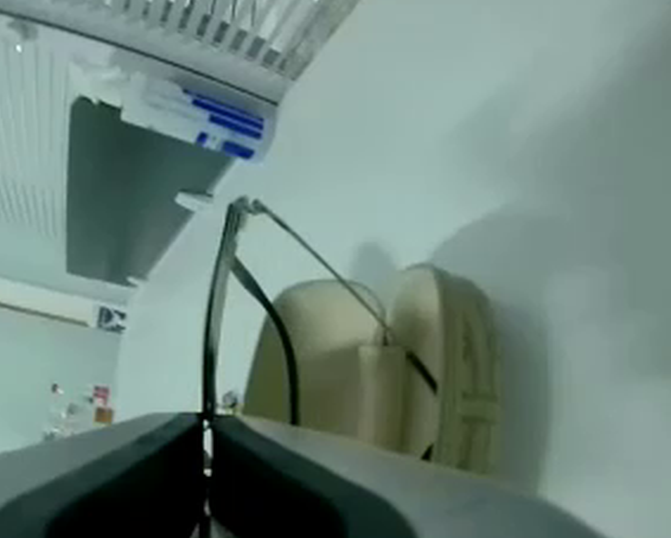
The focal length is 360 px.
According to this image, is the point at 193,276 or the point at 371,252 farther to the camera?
the point at 193,276

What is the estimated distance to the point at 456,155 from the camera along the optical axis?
21.3cm

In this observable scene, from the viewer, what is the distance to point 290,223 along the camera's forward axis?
1.168 feet

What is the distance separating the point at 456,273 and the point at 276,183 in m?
0.256

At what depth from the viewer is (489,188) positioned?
0.193 meters

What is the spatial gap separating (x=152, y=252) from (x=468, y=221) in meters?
0.787

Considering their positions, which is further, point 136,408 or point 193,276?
point 136,408

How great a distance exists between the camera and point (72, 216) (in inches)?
23.64

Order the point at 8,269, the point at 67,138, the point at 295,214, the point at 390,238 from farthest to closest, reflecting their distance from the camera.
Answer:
1. the point at 8,269
2. the point at 67,138
3. the point at 295,214
4. the point at 390,238

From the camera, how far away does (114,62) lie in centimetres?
31.6

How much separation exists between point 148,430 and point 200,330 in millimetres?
450

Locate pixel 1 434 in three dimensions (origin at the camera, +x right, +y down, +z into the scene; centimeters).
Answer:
(-187.6, 109.1, 143.5)

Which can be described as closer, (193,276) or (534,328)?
(534,328)

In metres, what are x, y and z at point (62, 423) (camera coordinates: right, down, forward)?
(-0.837, 0.540, 0.898)

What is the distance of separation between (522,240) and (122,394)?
1.079 metres

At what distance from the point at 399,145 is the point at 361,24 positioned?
0.154 m

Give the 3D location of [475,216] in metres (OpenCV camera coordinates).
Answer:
(0.076, -0.027, 0.198)

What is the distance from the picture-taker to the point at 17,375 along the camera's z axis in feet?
5.080

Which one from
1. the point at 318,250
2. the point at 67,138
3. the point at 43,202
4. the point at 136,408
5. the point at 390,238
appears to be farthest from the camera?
the point at 136,408

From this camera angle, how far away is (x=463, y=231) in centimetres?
20.3

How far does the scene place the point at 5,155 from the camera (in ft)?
1.406

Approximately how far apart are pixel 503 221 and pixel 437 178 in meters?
0.054

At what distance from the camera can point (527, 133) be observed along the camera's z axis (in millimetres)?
178
